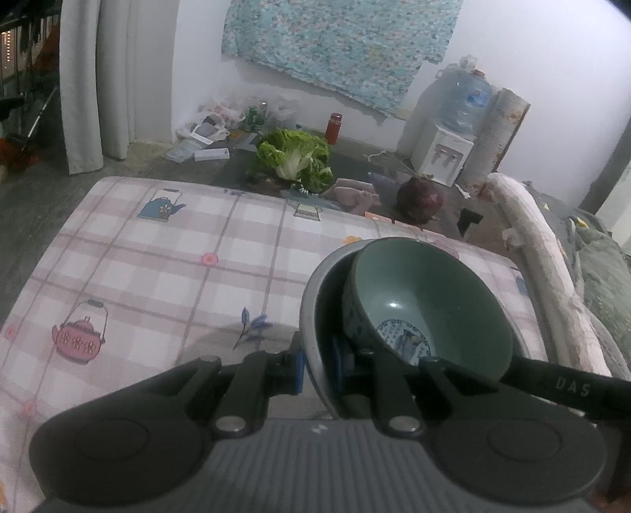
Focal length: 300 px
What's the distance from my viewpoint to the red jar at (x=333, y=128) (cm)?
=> 171.8 cm.
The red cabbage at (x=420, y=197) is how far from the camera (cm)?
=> 55.5 cm.
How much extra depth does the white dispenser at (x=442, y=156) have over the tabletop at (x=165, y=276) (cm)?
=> 134.3 cm.
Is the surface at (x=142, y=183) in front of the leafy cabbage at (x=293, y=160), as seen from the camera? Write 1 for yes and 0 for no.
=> 1
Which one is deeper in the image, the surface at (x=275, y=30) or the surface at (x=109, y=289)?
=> The surface at (x=275, y=30).
